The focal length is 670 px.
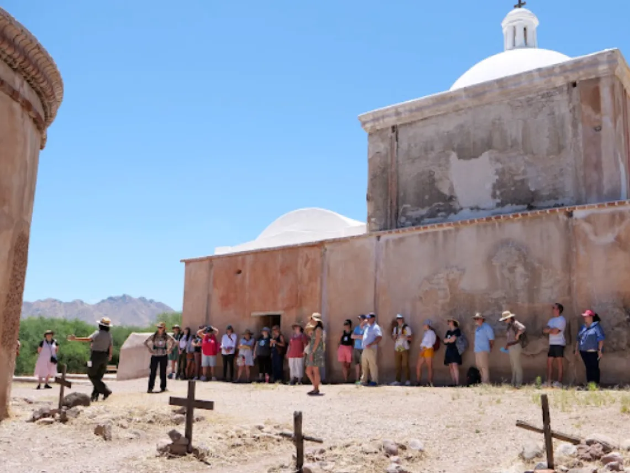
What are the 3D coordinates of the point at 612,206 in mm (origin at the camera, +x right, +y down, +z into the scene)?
(6026, -615, 13633)

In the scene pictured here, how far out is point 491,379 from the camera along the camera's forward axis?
14.4m

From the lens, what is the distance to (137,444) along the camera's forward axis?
29.3ft

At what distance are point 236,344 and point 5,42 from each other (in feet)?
39.0

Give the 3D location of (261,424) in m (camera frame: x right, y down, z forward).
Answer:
(-0.76, 2.67, 9.59)

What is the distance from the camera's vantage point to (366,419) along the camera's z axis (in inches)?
401

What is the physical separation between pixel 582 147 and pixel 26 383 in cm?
1687

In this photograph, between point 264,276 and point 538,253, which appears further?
point 264,276

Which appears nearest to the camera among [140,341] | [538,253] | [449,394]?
[449,394]

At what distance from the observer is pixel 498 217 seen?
15086 millimetres

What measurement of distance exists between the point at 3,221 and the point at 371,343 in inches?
330

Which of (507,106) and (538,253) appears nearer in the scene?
(538,253)

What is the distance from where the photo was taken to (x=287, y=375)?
1792 cm

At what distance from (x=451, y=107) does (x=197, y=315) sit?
10112 mm

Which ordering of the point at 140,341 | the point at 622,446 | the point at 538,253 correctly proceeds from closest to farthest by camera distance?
the point at 622,446 → the point at 538,253 → the point at 140,341

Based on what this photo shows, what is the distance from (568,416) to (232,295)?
12901 mm

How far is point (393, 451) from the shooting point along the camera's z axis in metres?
7.84

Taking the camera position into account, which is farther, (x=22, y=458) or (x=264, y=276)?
(x=264, y=276)

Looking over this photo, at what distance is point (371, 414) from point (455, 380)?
4.07m

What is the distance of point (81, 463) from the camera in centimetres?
793

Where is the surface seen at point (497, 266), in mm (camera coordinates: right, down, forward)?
(4023, 659, 14875)

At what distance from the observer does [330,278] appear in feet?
59.3

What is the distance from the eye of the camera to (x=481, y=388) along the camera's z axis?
12.7m
